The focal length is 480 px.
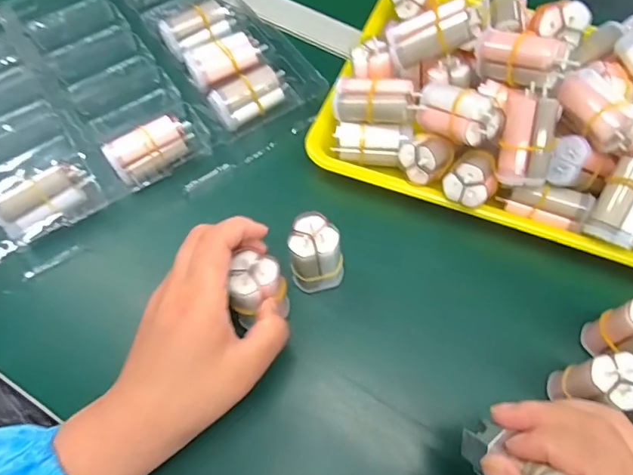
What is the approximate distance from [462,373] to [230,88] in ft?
1.064

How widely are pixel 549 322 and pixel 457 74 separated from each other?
21.7cm

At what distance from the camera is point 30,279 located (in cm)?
38.5

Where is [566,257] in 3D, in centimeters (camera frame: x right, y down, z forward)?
(21.2, 1.7, 38.9)

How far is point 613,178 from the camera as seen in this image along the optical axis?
0.338m

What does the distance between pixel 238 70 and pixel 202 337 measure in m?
0.280

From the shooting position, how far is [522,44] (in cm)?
33.4

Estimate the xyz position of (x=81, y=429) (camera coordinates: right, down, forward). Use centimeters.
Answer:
(-13.1, 10.8, 27.1)

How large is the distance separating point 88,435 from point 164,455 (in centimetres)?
4.2

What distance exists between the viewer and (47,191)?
0.382m

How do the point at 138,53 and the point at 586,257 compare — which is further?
the point at 138,53

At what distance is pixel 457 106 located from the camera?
338 mm

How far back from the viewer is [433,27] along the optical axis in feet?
1.206

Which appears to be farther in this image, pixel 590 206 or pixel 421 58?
pixel 421 58

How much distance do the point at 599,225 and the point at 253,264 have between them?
0.254 metres

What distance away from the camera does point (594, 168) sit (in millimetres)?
355

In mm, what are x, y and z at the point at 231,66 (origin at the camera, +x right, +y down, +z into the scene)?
(-77, -157, 448)

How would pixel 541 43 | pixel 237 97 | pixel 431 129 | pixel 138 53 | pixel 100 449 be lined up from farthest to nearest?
1. pixel 138 53
2. pixel 237 97
3. pixel 431 129
4. pixel 541 43
5. pixel 100 449

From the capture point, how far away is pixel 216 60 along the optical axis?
0.443 metres

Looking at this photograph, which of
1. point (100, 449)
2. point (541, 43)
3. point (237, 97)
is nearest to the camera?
point (100, 449)

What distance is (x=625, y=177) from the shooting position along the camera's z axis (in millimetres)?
331

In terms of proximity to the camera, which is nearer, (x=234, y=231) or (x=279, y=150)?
(x=234, y=231)

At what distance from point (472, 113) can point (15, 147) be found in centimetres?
40.4
